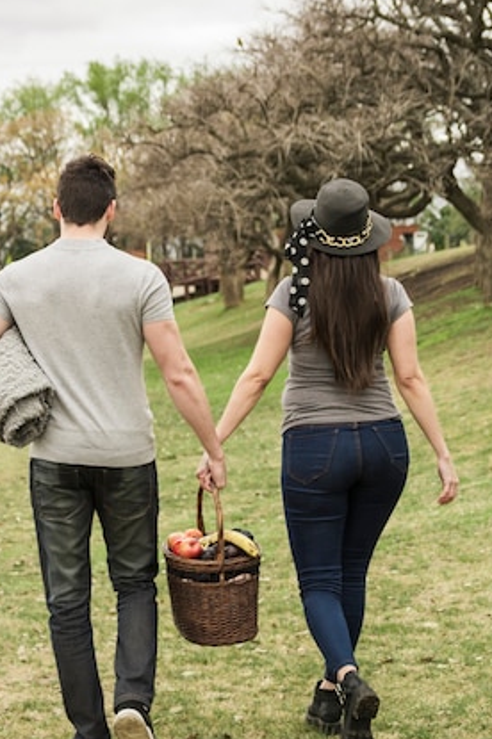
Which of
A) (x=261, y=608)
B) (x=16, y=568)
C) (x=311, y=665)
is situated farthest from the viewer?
(x=16, y=568)

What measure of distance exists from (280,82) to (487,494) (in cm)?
1387

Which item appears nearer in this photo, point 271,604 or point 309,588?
point 309,588

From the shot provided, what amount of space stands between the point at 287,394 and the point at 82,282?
0.88 metres

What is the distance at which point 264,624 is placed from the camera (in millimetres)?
7106

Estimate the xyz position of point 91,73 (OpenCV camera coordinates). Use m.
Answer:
(-8.06, -15.47, 65.97)

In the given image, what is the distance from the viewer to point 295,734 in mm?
5081

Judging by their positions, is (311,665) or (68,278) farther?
(311,665)

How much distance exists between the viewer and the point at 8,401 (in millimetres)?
4261

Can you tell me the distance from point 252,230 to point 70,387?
24.9 metres

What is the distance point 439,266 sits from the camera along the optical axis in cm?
3475

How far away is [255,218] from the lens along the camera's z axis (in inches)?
1006

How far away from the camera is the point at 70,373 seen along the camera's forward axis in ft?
14.4

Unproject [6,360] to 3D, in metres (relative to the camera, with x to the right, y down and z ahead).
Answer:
(-0.83, -0.03, 4.36)

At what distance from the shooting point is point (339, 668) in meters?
4.62

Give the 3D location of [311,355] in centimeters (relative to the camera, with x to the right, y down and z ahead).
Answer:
(24, -5, 462)

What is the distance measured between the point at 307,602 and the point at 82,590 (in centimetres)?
86

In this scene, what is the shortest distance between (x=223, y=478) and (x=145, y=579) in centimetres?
47

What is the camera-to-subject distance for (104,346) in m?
4.39

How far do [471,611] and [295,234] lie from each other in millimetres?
3168

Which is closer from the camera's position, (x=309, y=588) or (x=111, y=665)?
(x=309, y=588)

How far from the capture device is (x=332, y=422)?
15.0 ft

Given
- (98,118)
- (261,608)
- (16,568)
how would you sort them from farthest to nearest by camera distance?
(98,118) → (16,568) → (261,608)
